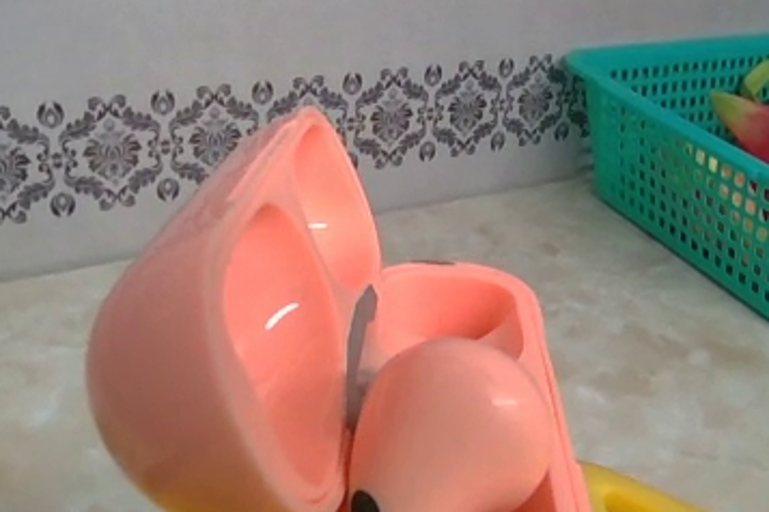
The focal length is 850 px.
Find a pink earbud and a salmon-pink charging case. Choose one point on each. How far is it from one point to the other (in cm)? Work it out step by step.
Pink earbud: at (453, 433), depth ≈ 6.0 cm
Salmon-pink charging case: at (227, 347), depth ≈ 5.7 cm
Gap across the image ≈ 1.7 cm
Depth gap = 6.0 - 5.7 = 0.3 cm
Distance = sqrt(gap across the image^2 + depth gap^2) = sqrt(1.7^2 + 0.3^2) = 1.7 cm
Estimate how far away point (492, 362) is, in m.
0.06
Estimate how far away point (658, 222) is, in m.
0.58
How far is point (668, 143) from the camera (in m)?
0.54
